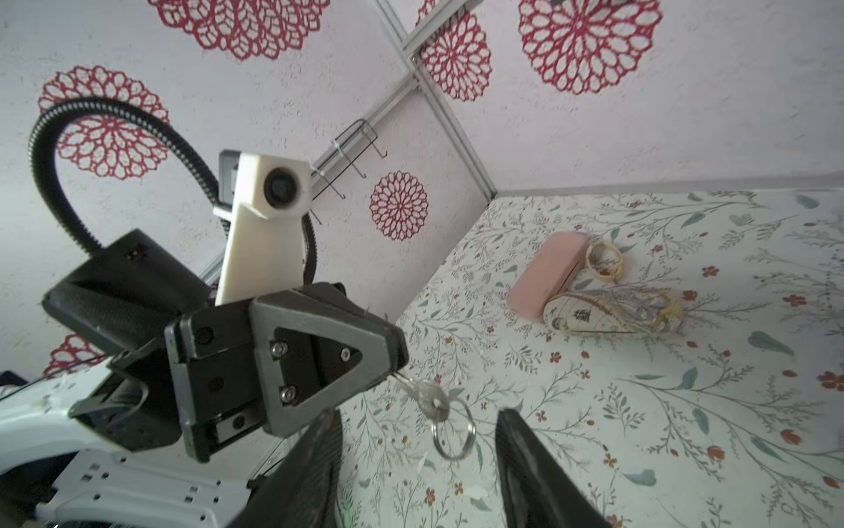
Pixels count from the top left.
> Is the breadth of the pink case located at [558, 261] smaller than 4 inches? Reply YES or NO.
YES
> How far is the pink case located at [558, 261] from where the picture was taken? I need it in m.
0.49 metres
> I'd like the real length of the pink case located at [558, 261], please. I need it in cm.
17 centimetres
